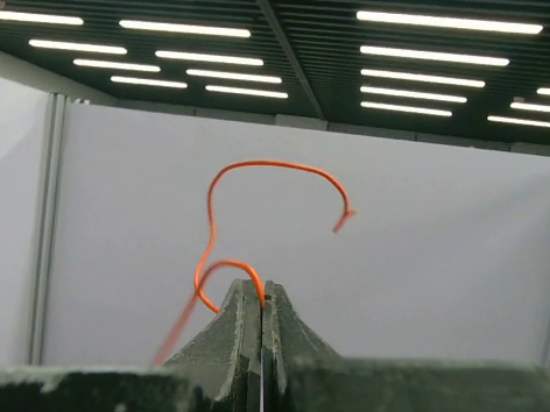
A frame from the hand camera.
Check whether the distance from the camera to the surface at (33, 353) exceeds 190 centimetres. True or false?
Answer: False.
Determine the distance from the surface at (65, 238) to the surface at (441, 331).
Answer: 78.6 centimetres.
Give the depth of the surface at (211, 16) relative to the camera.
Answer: 310.9 centimetres.
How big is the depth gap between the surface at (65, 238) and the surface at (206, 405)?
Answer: 93.0 centimetres.
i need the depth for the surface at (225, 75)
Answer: 399.2 centimetres.
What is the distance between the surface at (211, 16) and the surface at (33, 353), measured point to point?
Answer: 265.8 centimetres.
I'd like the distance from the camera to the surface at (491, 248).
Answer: 81.8 centimetres.
